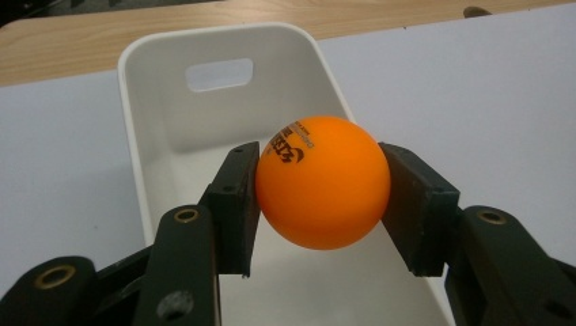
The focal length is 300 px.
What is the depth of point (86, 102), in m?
0.240
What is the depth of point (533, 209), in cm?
24.9
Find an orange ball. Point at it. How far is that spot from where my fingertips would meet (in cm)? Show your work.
Where the fingertips would meet: pixel (314, 168), depth ≈ 11.2 cm
Orange ball: pixel (322, 173), depth ≈ 6.6 cm
Ahead = object depth - fingertip depth = 6.6 - 11.2 = -4.6 cm
Right of the fingertips ≈ -0.2 cm
Down from the fingertips ≈ 0.0 cm
Total distance = √(ahead² + right² + down²) = √((-4.6)² + (-0.2)² + 0.0²) = 4.6 cm
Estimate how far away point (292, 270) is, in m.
0.201
